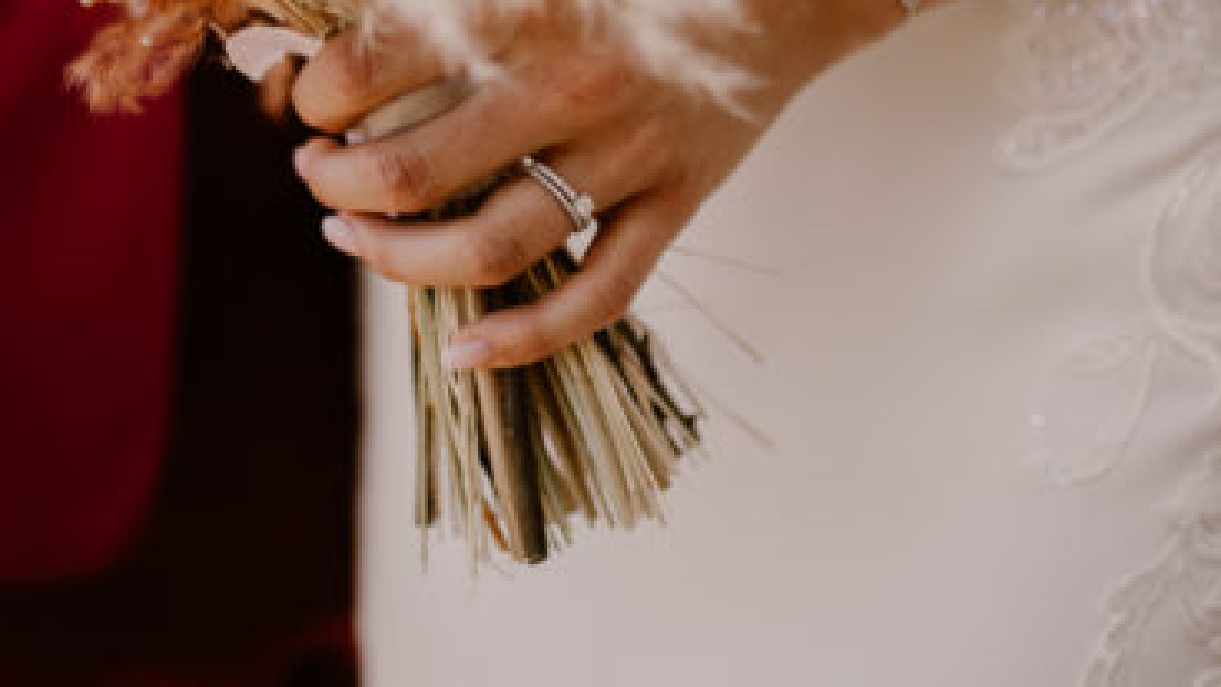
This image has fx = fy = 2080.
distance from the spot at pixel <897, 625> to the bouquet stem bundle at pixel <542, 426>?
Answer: About 13.5 centimeters.
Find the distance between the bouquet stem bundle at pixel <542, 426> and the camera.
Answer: 56.4 centimeters, roughly.
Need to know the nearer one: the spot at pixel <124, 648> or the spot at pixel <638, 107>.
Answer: The spot at pixel <638, 107> is in front.
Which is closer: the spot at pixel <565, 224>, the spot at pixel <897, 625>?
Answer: The spot at pixel <565, 224> is closer to the camera.
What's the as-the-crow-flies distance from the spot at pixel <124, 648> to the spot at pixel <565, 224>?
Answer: Best guess: 36.6 centimeters.
